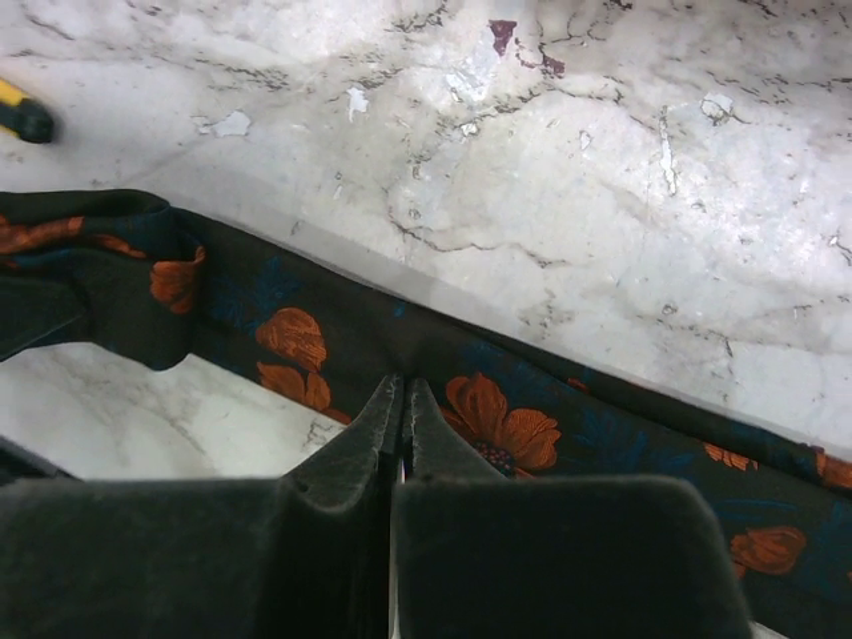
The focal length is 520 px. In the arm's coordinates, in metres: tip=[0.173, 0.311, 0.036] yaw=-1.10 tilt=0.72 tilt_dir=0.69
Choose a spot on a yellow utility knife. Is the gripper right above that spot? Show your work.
Yellow utility knife: pixel (24, 119)
Spot straight below the gripper: (425, 371)
Error right in the image ≈ -0.125 m
Error up in the image ≈ 0.083 m
Image right, in the arm's axes = (cos(yaw), sin(yaw)) = (cos(-1.10), sin(-1.10)) = (0.454, -0.891)
Image up, in the arm's axes = (-sin(yaw), cos(yaw)) = (0.891, 0.454)
Move = error right * image right + error up * image up = -0.125 * (0.454, -0.891) + 0.083 * (0.891, 0.454) = (0.017, 0.149) m
New position = tip + move = (0.173, 0.311) + (0.017, 0.149) = (0.190, 0.460) m
Distance to move = sqrt(0.017^2 + 0.149^2) = 0.150 m
Lined up (within 0.02 m)? 0.150 >= 0.02, so no
